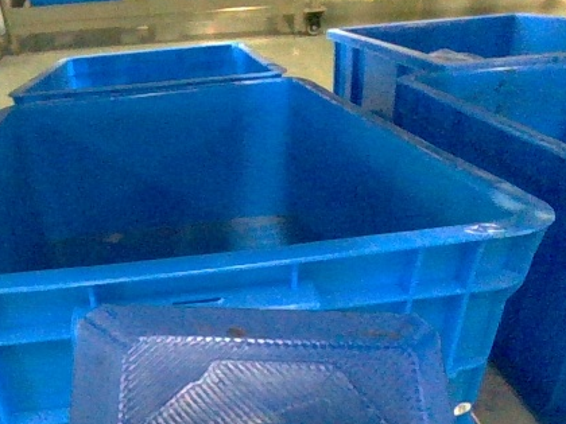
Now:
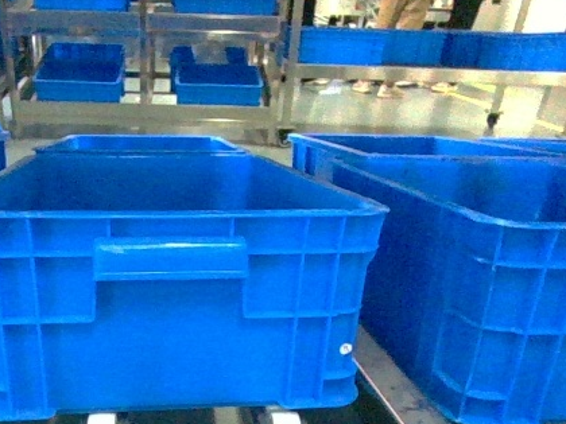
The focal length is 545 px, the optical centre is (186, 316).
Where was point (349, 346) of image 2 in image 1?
[468, 405]
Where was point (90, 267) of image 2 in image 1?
[71, 353]
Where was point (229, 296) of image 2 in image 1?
hidden
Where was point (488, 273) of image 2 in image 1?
out of view
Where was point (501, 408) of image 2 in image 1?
out of view
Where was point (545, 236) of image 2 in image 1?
out of view
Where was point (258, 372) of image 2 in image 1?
out of view
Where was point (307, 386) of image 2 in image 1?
out of view
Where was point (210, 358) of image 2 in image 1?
out of view
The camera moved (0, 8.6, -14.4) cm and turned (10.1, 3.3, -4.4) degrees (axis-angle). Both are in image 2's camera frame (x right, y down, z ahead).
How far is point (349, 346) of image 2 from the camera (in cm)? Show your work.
Match in image 1: (468, 405)
Lens distortion: small
With the camera's turn undone = (468, 405) rotated by (-10.1, -3.3, 4.4) degrees = (430, 525)
Parallax in y = 525 - 346 = 179 px
Pixels from centre = 525 - 316 = 209 px
Depth = (focal length × move down - pixels from centre × move ahead) / parallax = (545 × 8.6 - 209 × (-14.4)) / 179 = (4687 - (-3009.6)) / 179 = 7696.6 / 179 = 43.0 cm
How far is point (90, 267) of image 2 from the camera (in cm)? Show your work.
Match in image 1: (71, 353)
Lens distortion: small
With the camera's turn undone = (71, 353) rotated by (-10.1, -3.3, 4.4) degrees = (28, 442)
Parallax in y = 442 - 267 = 175 px
Pixels from centre = 442 - 316 = 126 px
Depth = (focal length × move down - pixels from centre × move ahead) / parallax = (545 × 8.6 - 126 × (-14.4)) / 175 = (4687 - (-1814.4)) / 175 = 6501.4 / 175 = 37.2 cm
